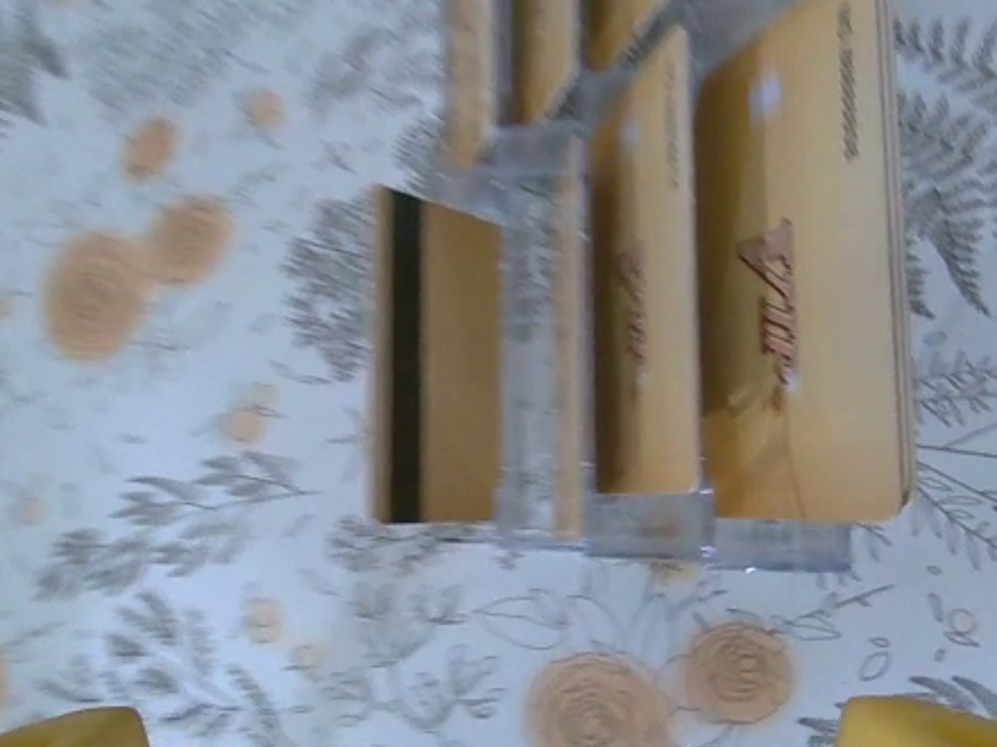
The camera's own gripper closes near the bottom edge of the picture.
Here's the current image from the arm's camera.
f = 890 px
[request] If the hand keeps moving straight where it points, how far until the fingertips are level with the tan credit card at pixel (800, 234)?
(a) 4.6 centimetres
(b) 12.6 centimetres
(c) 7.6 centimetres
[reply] c
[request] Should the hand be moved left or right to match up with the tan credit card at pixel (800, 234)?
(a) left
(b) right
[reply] b
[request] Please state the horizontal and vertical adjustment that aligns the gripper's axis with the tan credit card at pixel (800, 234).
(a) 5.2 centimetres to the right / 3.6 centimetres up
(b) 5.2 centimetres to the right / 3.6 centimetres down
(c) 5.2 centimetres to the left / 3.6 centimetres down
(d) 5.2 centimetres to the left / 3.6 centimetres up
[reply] a
